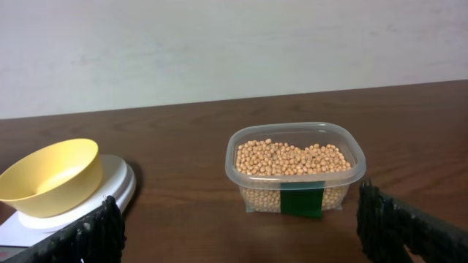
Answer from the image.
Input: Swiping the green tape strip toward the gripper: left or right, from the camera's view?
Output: left
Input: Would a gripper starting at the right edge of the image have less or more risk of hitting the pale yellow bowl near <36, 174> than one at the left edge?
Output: less
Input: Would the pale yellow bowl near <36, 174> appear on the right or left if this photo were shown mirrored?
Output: right
